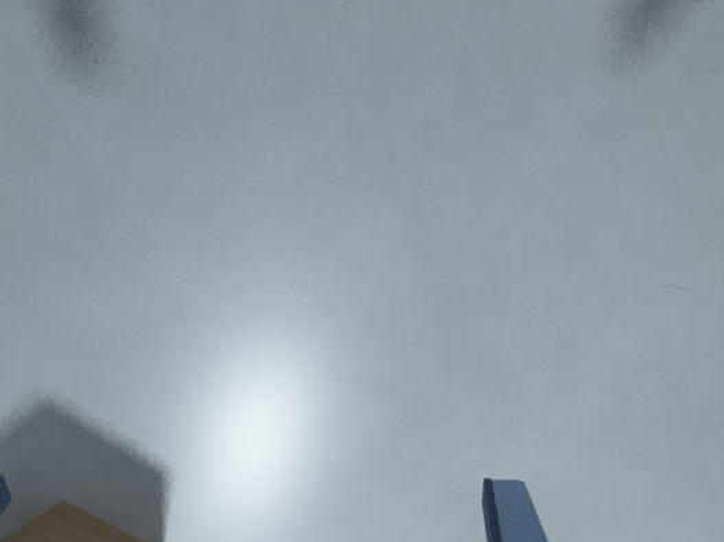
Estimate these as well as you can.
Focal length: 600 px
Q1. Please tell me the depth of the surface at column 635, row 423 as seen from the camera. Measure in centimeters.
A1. 17.4 centimeters

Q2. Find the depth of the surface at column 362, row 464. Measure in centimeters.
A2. 18.9 centimeters

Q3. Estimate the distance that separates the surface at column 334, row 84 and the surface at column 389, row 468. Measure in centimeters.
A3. 12.2 centimeters

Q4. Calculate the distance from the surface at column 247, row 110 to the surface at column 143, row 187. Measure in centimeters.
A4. 3.1 centimeters

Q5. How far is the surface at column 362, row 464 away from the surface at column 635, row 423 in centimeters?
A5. 8.6 centimeters

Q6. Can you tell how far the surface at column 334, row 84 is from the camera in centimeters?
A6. 12.3 centimeters

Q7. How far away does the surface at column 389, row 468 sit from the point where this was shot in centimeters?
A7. 19.0 centimeters

